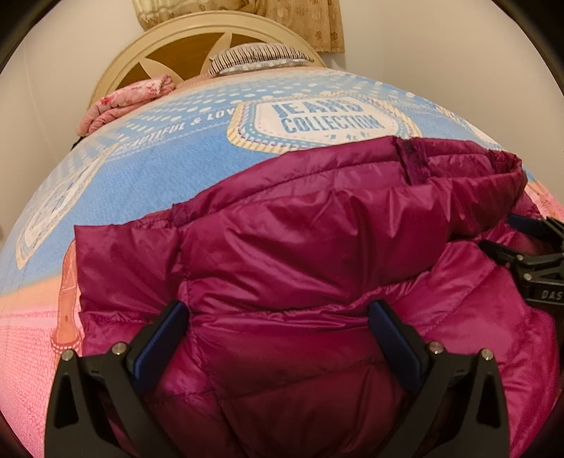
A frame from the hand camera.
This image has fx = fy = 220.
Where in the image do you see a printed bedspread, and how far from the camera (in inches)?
(x=148, y=165), 10.1 in

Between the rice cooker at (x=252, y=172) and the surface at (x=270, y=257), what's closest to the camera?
no rice cooker in this image

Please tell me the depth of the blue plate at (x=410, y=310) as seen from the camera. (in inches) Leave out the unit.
not in the image

